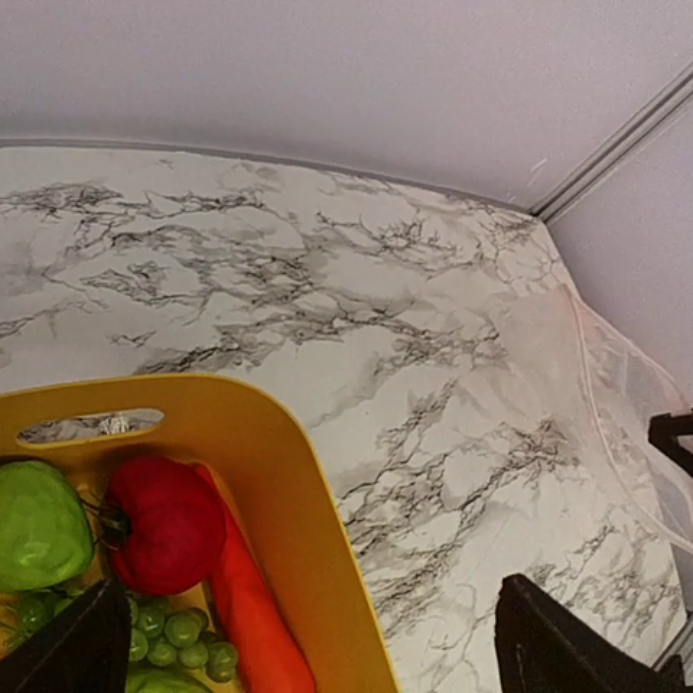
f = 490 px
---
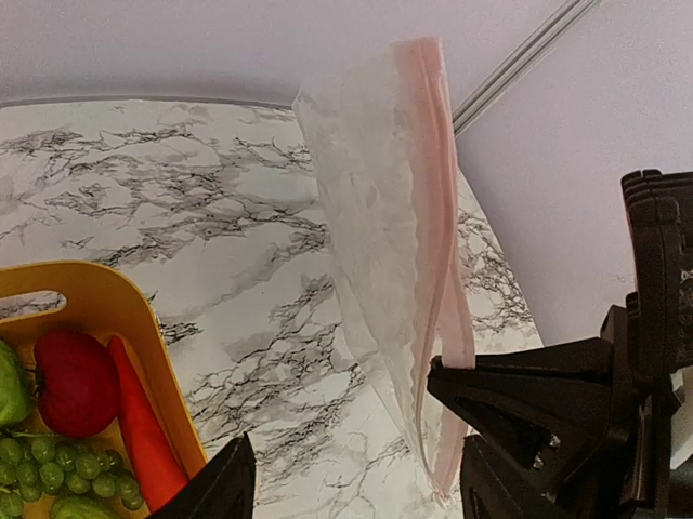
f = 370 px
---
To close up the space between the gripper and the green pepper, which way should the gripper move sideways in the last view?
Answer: left
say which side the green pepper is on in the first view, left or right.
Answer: left
